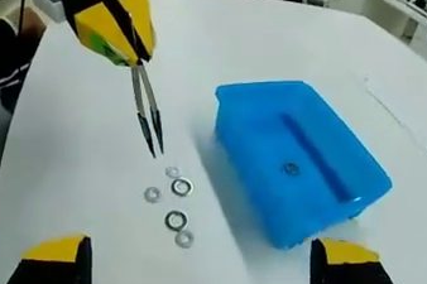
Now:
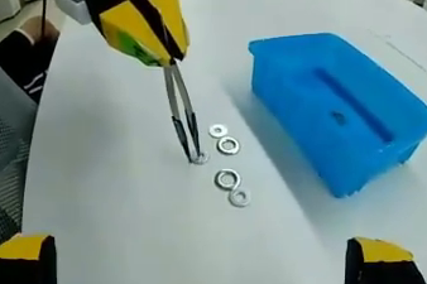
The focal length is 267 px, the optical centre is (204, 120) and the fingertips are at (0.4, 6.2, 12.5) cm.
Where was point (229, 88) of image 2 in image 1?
[193, 128]
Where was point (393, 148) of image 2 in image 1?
[342, 204]
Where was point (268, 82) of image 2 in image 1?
[230, 129]
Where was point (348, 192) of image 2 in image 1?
[289, 245]
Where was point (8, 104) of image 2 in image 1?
out of view
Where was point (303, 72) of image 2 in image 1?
[267, 119]
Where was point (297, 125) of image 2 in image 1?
[251, 174]
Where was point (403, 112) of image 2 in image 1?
[359, 171]
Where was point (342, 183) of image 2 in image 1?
[285, 236]
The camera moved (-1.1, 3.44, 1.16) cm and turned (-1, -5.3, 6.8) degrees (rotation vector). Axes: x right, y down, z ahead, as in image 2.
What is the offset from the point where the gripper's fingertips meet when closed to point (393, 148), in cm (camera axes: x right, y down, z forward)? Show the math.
Same point in image 1: (342, 204)
Lens distortion: too large to triangulate
Depth by eye ≈ 14.9 cm
Right of the camera ≈ 13.0 cm
Down from the camera ≈ 1.9 cm
From the fingertips = (right, down, depth) - fingertips = (13.0, 1.9, 14.9) - (0.4, 6.2, 12.5) = (12.6, -4.3, 2.4) cm
Between the fingers? no
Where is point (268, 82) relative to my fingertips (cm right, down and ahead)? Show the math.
Same point in image 1: (230, 129)
Lens distortion: small
With the camera's turn undone = (230, 129) rotated by (1, 5.3, -6.8) degrees = (256, 120)
Parallax in y = 120 - 82 = 38 px
Pixels from centre = 120 - 120 = 0 px
Depth = (focal length × move down - pixels from centre × move ahead) / parallax = (267 × 3.44 - 0 × 1.16) / 38 = (918.48 - 0) / 38 = 918.48 / 38 = 24.2 cm
Right of the camera ≈ 6.0 cm
Down from the camera ≈ -3.6 cm
From the fingertips = (right, down, depth) - fingertips = (6.0, -3.6, 24.2) - (0.4, 6.2, 12.5) = (5.6, -9.8, 11.7) cm
Between the fingers? no
